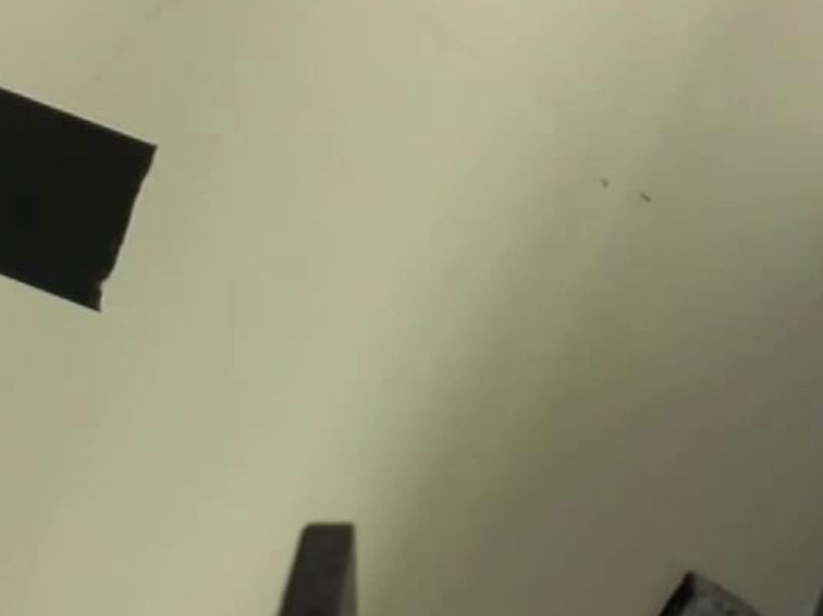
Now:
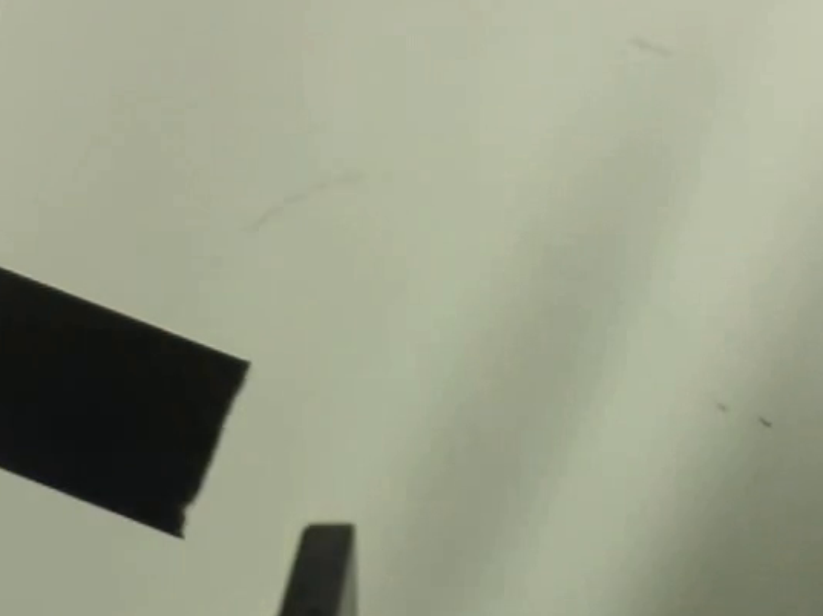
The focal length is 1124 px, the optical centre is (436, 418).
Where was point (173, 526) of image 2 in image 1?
[91, 300]
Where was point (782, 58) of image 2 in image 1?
out of view
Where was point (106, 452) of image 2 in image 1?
[28, 234]
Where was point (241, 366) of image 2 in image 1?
[148, 150]
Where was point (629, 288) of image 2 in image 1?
[519, 69]
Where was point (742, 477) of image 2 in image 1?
[622, 254]
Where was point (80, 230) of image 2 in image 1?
out of view
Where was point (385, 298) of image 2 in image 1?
[283, 81]
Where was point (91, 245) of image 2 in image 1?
[1, 33]
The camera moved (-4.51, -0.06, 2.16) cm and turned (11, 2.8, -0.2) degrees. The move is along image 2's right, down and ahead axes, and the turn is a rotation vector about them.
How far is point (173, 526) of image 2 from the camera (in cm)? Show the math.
In image 1: (91, 300)
Lens distortion: small
Without the rotation = (91, 300) rotated by (-11, -2.8, 0.2) degrees = (31, 515)
Disparity in x = 31 - 173 = -142 px
Pixels from centre = 31 - 436 = -405 px
Depth = (focal length * move right - pixels from centre * move ahead) / disparity = (1124 * (-4.51) - (-405) * 2.16) / (-142) = (-5069.24 - (-874.8)) / (-142) = -4194.44 / (-142) = 29.5 cm
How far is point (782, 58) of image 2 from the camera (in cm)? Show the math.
In image 1: out of view, so can't triangulate
Depth by eye: about 31.7 cm
